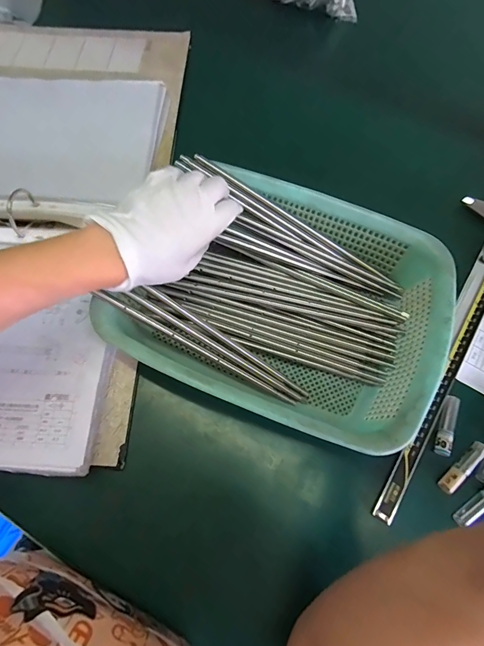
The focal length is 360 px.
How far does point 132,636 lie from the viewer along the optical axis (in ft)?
0.738

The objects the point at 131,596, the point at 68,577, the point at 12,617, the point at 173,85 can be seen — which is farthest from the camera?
the point at 173,85

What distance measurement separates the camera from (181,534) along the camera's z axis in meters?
0.332

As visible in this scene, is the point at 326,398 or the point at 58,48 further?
the point at 58,48

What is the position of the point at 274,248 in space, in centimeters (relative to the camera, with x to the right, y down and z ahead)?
(3.6, -8.2, 38.9)

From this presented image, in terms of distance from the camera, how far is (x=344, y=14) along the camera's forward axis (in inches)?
21.73

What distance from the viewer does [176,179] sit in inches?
12.38

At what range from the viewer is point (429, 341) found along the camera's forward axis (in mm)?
311

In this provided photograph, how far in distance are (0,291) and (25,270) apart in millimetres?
21

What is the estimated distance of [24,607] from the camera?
20.9 cm

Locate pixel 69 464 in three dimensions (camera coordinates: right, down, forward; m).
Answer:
(-0.148, 0.121, 0.305)

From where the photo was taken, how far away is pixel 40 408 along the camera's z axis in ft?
1.068

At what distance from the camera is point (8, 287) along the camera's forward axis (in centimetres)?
24.0

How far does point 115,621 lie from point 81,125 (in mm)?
540

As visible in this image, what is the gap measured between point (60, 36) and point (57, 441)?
0.594 m

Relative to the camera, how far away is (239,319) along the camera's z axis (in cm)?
37.1

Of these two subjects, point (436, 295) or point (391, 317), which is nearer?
point (436, 295)

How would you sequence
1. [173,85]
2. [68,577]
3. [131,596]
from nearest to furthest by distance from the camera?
[68,577] → [131,596] → [173,85]

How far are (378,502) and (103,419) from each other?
26.9 cm

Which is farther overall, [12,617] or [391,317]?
[391,317]

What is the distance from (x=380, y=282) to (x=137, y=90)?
0.413 metres

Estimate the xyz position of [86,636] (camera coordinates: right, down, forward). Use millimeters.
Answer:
(-93, 188, 214)

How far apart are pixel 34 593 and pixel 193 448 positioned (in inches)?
6.21
